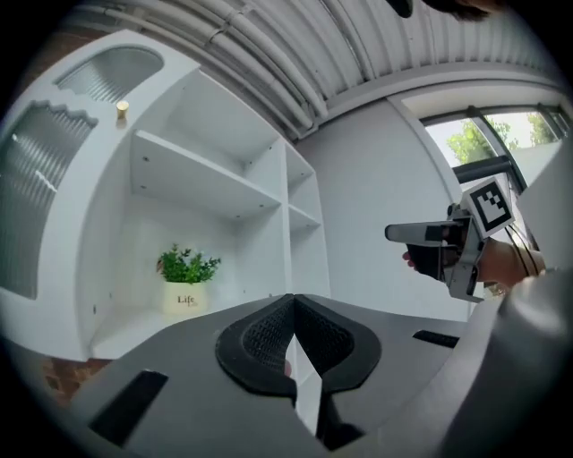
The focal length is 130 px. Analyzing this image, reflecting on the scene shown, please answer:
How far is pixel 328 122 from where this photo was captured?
3.869ft

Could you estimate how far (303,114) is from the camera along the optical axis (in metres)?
0.90

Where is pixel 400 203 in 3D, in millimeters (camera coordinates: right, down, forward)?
(698, -155, 716)

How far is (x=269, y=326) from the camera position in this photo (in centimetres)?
7.1

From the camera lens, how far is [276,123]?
3.562 feet

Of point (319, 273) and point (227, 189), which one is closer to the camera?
point (227, 189)

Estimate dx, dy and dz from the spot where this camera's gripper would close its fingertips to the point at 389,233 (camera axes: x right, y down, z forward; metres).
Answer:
(0.150, -0.045, 0.078)

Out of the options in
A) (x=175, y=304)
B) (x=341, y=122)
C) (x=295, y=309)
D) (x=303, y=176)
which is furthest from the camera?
(x=341, y=122)

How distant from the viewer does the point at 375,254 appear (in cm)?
76.2

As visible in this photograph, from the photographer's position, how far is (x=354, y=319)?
61 millimetres

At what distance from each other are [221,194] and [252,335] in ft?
1.15

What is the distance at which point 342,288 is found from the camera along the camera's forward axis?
0.84 metres

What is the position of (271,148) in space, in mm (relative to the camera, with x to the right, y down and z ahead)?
(-78, -330, 516)

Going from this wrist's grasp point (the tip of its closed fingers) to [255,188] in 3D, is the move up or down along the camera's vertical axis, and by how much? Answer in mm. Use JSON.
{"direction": "up", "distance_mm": 153}

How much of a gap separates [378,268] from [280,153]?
0.83 metres

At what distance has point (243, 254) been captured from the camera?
46.9 cm

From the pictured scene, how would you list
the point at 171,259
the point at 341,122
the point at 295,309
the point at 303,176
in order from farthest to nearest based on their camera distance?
the point at 341,122
the point at 303,176
the point at 171,259
the point at 295,309

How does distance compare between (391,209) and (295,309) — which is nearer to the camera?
(295,309)

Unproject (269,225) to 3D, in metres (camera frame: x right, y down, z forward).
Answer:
(-0.064, -0.006, 0.418)

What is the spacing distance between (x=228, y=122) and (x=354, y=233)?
91.8 cm

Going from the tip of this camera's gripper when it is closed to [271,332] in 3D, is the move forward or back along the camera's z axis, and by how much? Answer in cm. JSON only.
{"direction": "back", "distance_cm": 3.8}

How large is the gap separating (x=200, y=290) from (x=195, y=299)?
25 mm

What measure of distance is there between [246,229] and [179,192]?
0.26m

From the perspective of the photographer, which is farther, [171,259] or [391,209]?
[391,209]

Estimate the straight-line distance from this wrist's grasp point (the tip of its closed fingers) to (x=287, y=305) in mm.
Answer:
20

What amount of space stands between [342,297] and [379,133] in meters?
1.29

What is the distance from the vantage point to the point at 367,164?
88.7cm
